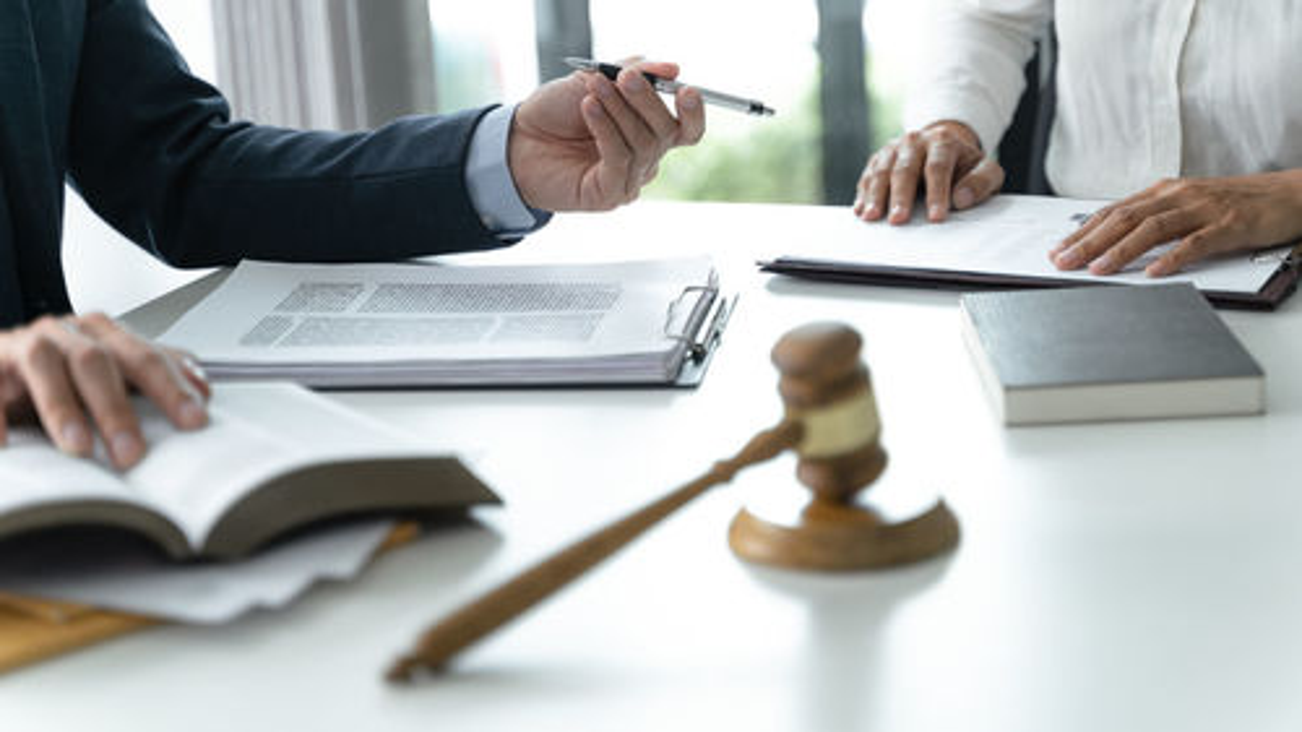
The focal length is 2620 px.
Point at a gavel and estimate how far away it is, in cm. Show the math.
Location: (777, 543)
Edge pixels: (391, 668), (876, 438)
Apparent size = √((876 − 391)² + (668 − 438)²) = 537 px
Physical size ≈ 22.3 cm
Depth = focal length × physical size / apparent size = 2620 × 22.3 / 537 = 108.8 cm
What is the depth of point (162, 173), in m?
1.650
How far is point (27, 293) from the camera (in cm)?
162.9
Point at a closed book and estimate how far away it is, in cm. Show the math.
Location: (1108, 355)
Edge pixels: (964, 339), (1264, 373)
Apparent size = √((1264 − 964)² + (373 − 339)²) = 302 px
Physical size ≈ 14.7 cm
Depth = focal length × physical size / apparent size = 2620 × 14.7 / 302 = 127.5 cm
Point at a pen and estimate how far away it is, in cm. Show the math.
Location: (675, 87)
Edge pixels: (566, 61), (774, 113)
Apparent size = √((774 − 566)² + (113 − 61)²) = 214 px
Physical size ≈ 12.7 cm
Depth = focal length × physical size / apparent size = 2620 × 12.7 / 214 = 155.5 cm
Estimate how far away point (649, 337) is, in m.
1.371
